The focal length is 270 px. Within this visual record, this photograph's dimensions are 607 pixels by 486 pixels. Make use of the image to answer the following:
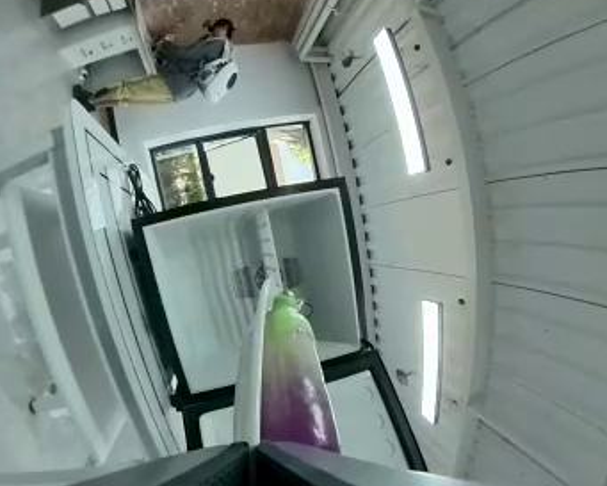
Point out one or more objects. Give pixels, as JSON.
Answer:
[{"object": "plate", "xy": [253, 365]}, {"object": "eggplant", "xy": [294, 383]}]

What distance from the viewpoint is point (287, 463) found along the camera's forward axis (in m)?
0.07

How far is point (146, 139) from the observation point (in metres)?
3.08

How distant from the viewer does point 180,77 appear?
219.5cm

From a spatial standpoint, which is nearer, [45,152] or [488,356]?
[45,152]

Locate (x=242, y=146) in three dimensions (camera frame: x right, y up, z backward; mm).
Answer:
(-762, 1303, -3576)

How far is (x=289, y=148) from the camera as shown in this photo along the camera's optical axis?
3801 mm

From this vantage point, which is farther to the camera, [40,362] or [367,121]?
[367,121]

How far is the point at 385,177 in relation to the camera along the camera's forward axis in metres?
3.14

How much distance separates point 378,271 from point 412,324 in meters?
0.84

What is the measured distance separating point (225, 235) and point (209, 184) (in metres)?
2.98

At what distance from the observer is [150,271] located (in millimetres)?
484

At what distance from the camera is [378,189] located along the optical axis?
3316 millimetres

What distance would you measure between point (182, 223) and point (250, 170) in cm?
326.3

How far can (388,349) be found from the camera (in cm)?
350.3

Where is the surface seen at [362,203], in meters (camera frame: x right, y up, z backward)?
(0.777, 0.526, -3.712)

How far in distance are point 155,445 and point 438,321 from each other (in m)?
2.22
